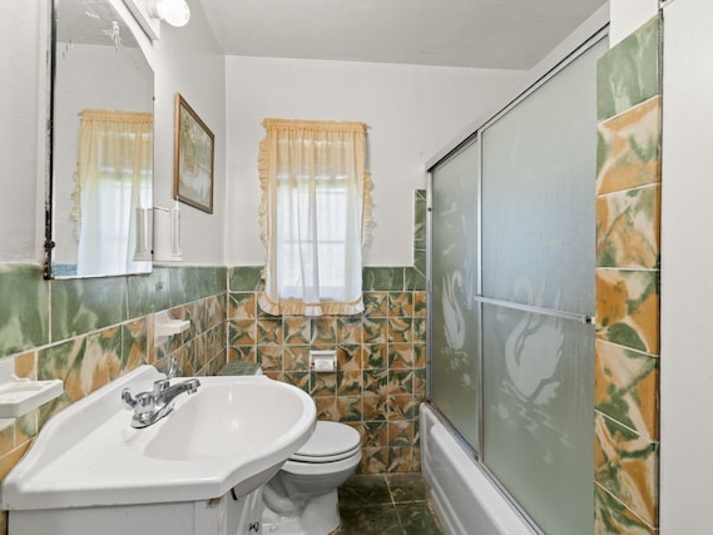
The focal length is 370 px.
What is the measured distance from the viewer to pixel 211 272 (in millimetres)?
1807

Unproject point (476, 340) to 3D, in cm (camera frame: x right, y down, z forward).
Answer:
(50, 30, 154)

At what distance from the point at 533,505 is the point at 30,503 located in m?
1.24

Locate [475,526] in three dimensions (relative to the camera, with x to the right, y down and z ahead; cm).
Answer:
(43, 94, 134)

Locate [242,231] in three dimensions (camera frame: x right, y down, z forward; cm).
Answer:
(-65, -21, 211)

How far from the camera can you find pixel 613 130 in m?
0.74

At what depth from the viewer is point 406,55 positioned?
83.6 inches

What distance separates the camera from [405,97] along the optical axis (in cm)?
222

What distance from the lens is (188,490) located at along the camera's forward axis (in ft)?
2.04

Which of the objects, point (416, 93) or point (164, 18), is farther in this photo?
point (416, 93)

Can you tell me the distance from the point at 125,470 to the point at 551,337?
1051mm

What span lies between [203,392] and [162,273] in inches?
16.6

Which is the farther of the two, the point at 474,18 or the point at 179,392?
the point at 474,18

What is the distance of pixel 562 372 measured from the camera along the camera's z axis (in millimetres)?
997

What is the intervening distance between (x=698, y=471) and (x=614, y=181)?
513mm

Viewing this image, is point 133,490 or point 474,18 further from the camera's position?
point 474,18

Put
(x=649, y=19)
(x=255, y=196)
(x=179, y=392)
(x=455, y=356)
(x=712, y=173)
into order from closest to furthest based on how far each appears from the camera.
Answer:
(x=712, y=173) < (x=649, y=19) < (x=179, y=392) < (x=455, y=356) < (x=255, y=196)

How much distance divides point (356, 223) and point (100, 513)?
165 cm

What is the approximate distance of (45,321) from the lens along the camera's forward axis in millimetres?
706

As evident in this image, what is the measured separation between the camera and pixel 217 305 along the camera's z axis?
189cm

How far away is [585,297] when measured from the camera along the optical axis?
2.99 feet

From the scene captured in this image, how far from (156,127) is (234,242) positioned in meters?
0.95

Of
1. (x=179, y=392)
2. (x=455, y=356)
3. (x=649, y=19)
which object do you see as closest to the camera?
(x=649, y=19)
